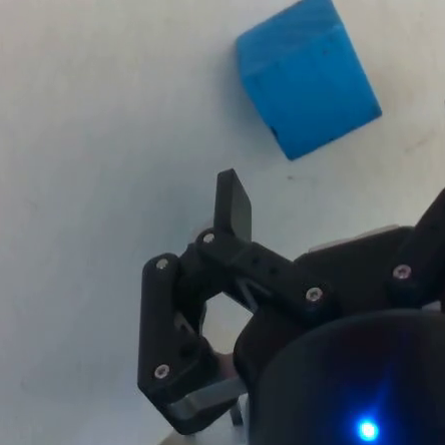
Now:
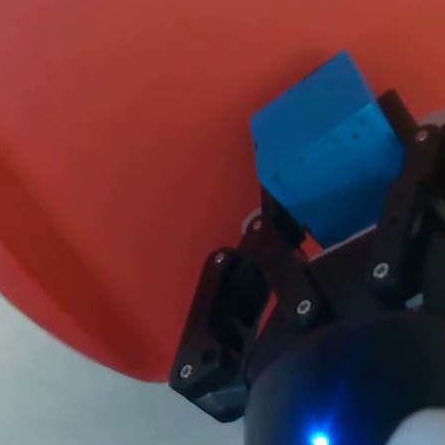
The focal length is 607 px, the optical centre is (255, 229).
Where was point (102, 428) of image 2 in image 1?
out of view
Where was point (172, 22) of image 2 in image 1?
out of view
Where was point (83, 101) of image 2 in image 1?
out of view
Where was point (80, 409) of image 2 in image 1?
out of view
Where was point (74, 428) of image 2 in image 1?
out of view
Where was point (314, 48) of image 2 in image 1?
out of view
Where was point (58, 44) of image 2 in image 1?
out of view
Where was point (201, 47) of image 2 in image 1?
out of view
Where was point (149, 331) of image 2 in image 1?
out of view
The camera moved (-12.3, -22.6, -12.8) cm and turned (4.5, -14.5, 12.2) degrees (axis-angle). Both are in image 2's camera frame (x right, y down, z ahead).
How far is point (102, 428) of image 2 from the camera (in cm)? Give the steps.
Match in image 1: out of view, so can't triangulate
Estimated depth: about 41.7 cm
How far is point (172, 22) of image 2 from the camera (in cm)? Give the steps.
Match in image 1: out of view, so can't triangulate
Estimated depth: about 26.8 cm
